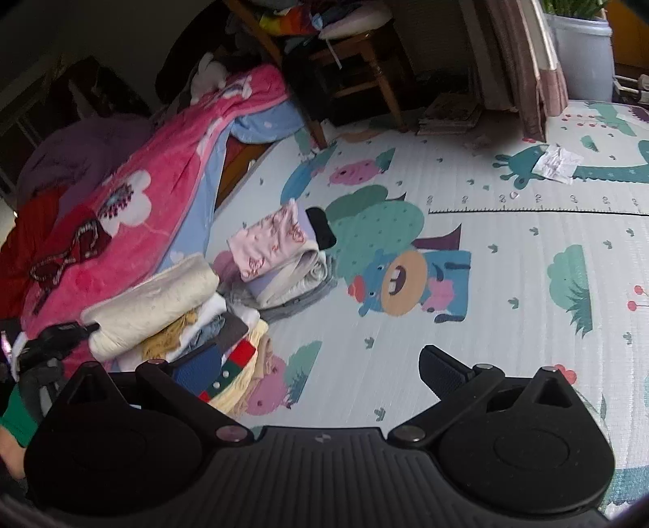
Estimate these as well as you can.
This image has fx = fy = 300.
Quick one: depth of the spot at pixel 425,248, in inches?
26.6
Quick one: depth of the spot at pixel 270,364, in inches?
26.7
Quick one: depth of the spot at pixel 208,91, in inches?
42.2
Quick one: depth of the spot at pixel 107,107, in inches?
82.1
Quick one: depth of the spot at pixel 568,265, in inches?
18.0
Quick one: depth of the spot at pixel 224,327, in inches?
23.0
